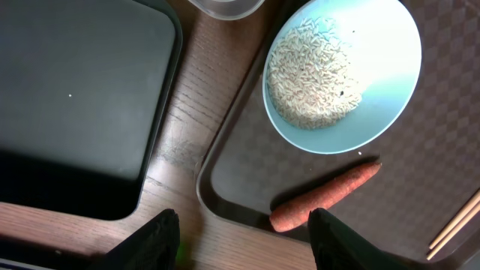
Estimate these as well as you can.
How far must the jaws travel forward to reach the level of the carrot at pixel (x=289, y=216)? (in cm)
12.0
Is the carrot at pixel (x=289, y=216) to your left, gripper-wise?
No
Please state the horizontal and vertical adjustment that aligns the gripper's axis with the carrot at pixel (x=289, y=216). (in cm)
right 5.0 / down 11.5
